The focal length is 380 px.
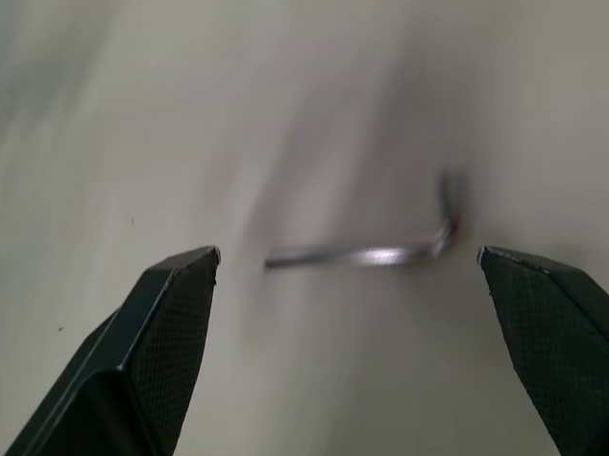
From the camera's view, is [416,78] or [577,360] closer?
[577,360]

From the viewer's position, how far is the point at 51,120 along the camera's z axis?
0.234 metres

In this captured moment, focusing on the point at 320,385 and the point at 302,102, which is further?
the point at 302,102

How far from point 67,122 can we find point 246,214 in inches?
6.05

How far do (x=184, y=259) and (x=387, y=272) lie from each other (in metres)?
0.067

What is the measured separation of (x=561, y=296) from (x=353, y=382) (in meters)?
0.064

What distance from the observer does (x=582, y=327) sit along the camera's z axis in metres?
0.064

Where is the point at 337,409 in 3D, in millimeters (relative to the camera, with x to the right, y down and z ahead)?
(10, 54, 111)

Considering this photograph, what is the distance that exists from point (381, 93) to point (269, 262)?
0.079 metres

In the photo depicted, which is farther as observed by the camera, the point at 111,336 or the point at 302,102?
the point at 302,102

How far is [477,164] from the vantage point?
0.404 feet

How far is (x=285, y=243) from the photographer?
0.142 meters

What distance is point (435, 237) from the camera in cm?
12.1

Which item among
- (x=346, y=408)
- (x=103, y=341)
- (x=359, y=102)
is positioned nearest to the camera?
(x=103, y=341)

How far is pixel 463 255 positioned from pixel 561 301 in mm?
46

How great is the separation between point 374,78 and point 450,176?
0.054m

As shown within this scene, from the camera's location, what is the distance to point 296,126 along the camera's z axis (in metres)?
0.158

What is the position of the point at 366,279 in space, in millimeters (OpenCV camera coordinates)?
(21, 17, 126)

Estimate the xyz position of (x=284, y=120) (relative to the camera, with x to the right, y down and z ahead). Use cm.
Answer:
(-0.8, -4.6, 16.1)

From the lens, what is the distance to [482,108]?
129 mm

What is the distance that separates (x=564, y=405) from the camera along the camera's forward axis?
0.225 ft

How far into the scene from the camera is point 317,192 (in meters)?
0.145

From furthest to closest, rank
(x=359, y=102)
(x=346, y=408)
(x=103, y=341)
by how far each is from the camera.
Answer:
(x=359, y=102), (x=346, y=408), (x=103, y=341)
